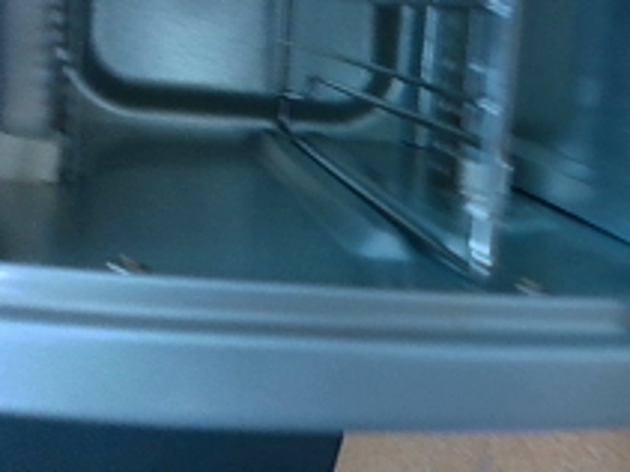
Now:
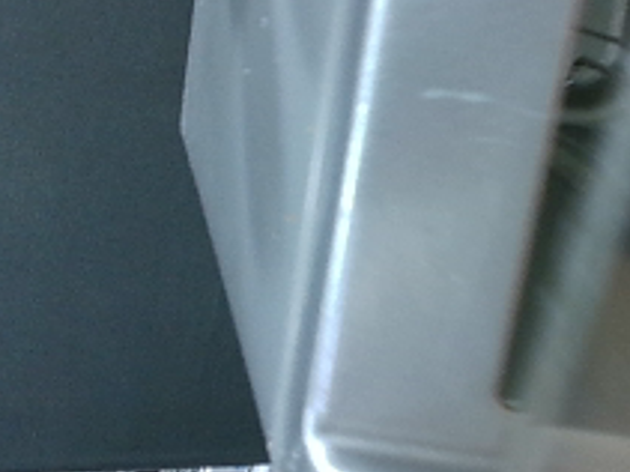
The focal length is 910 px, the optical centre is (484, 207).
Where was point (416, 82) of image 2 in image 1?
out of view
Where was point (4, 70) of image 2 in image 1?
out of view
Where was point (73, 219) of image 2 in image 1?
out of view
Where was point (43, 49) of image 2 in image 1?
out of view
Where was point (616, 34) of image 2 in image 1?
[364, 60]
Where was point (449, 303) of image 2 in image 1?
out of view
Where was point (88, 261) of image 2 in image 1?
out of view
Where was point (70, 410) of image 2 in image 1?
out of view
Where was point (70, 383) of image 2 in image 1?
out of view
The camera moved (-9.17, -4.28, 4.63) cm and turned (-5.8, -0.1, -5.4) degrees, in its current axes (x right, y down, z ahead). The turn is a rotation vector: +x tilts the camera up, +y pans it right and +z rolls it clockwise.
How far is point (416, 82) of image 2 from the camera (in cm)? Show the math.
In image 1: out of view, so can't triangulate
Depth ≈ 10.5 cm
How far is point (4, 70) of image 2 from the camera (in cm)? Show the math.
In image 1: out of view, so can't triangulate
Depth ≈ 47.9 cm
